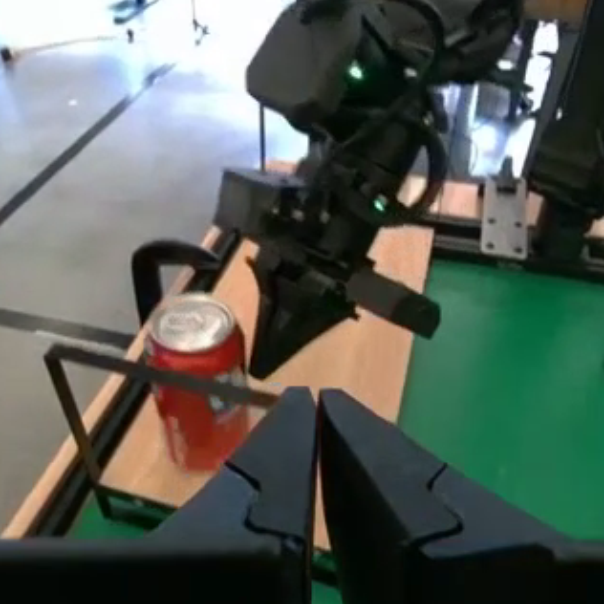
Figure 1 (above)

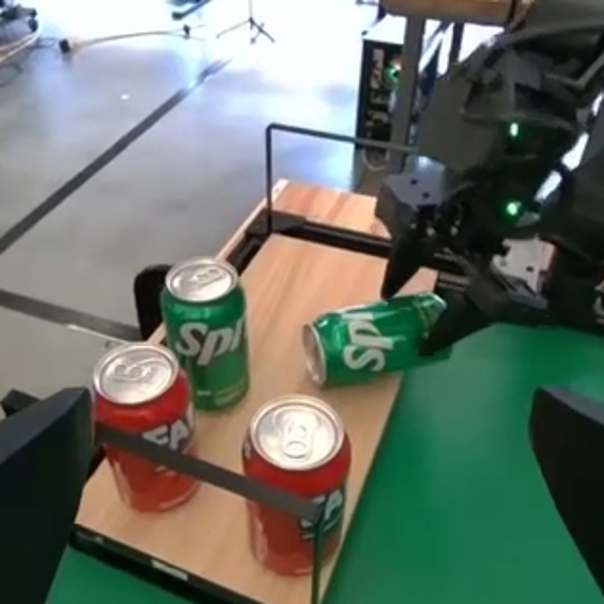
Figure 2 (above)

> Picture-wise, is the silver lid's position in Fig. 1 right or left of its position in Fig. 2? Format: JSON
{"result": "left"}
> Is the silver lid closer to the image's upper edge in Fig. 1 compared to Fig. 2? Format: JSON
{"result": "yes"}
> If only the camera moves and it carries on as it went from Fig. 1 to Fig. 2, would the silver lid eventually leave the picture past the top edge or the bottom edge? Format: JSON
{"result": "the bottom edge"}
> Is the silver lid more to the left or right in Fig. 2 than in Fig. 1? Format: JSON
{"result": "right"}
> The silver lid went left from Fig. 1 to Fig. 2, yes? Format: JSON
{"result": "no"}
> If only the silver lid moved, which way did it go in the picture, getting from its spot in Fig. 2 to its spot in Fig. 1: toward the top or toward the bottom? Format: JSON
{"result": "toward the top"}
